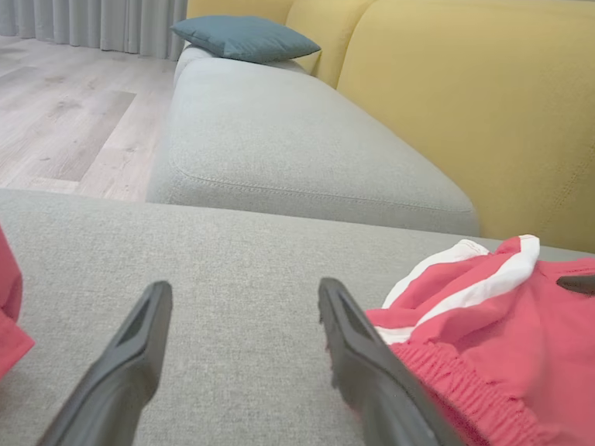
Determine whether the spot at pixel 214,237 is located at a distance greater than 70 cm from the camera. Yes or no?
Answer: no
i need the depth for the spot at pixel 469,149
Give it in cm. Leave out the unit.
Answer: 80.6
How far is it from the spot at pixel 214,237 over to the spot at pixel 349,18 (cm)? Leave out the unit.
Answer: 148.2
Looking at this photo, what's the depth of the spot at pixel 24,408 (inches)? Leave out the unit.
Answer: 6.2
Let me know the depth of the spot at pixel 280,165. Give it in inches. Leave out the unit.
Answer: 23.8
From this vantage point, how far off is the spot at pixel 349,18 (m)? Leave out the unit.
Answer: 1.556
